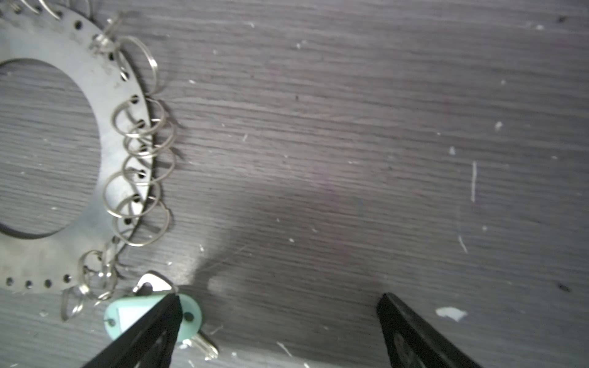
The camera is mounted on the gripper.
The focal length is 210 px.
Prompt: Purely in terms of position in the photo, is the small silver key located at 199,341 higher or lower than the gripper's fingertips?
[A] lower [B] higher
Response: [A]

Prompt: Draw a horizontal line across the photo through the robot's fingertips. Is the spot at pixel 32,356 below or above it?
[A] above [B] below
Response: [B]

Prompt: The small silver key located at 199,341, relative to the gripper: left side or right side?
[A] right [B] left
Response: [B]

